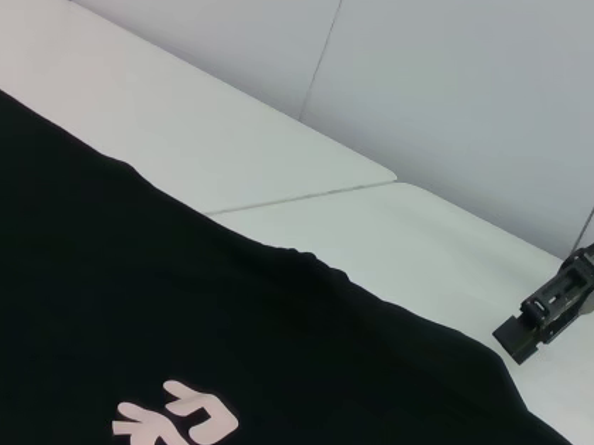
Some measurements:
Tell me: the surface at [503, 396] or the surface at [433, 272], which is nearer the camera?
surface at [503, 396]
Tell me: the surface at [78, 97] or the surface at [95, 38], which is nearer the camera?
surface at [78, 97]
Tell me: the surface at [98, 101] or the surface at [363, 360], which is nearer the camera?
surface at [363, 360]
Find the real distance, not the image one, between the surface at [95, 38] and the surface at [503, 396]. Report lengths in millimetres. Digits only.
720
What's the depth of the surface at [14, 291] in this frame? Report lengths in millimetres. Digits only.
479
